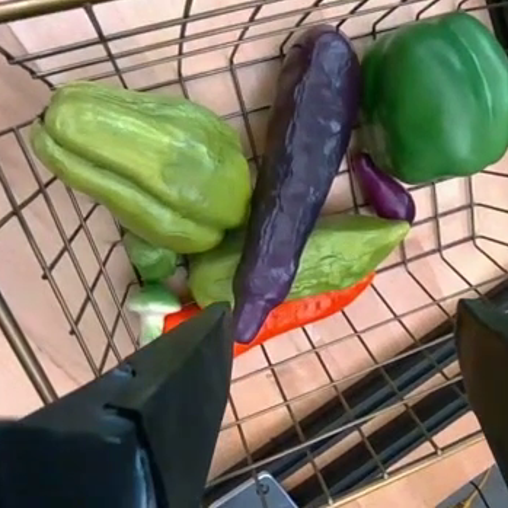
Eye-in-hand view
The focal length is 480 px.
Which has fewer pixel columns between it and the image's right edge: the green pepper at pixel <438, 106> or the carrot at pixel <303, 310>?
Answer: The green pepper
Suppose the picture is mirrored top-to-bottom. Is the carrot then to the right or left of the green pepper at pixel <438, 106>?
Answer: Left
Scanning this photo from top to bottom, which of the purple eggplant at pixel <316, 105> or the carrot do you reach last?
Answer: The carrot
